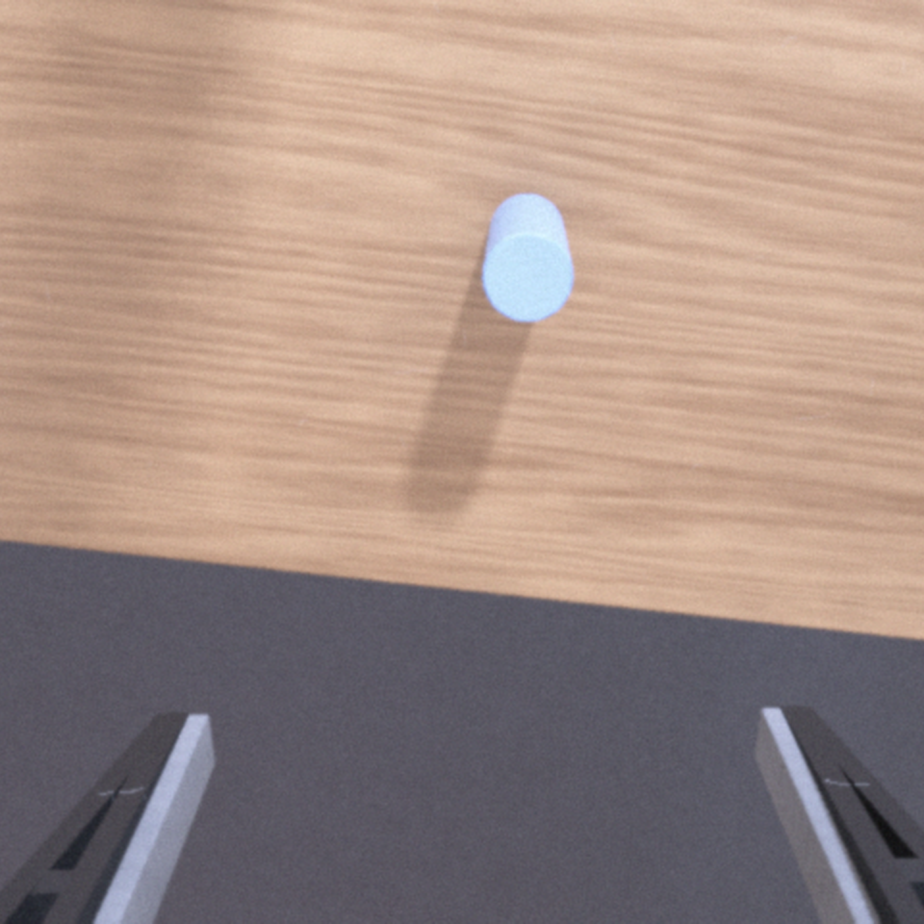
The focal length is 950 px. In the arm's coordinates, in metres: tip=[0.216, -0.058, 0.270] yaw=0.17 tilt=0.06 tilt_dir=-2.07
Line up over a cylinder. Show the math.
Cylinder: at (528, 260)
Where the gripper would land: (509, 263)
Offset right in the picture ≈ 0.007 m
Offset up in the picture ≈ 0.001 m
Picture right, in the arm's axes = (cos(yaw), sin(yaw)) = (cos(0.17), sin(0.17)) = (0.986, 0.169)
Picture up, in the arm's axes = (-sin(yaw), cos(yaw)) = (-0.169, 0.986)
Move = offset right * picture right + offset up * picture up = 0.007 * (0.986, 0.169) + 0.001 * (-0.169, 0.986) = (0.007, 0.002) m
Target = tip + move = (0.216, -0.058) + (0.007, 0.002) = (0.223, -0.056) m
Length of the move = sqrt(0.007^2 + 0.002^2) = 0.007 m
Lined up before moving (within 0.02 m)? 0.007 < 0.02, so yes
